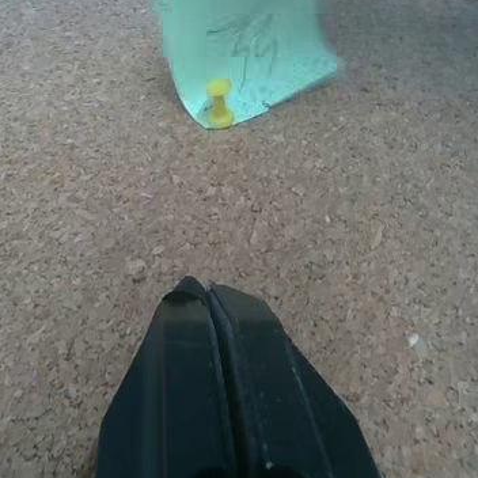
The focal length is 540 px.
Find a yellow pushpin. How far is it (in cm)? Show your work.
Location: (222, 117)
Edge pixels: (221, 79), (221, 128)
Span in pixels = 128 − 79 = 49 px
True span ≈ 1.4 cm
Depth = focal length × true span ÷ span in pixels = 540 × 1.4 ÷ 49 = 15.4 cm
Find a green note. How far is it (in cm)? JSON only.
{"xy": [251, 7], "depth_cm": 13.9}
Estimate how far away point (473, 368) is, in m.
0.101
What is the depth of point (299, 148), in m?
0.144
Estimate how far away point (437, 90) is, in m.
0.168
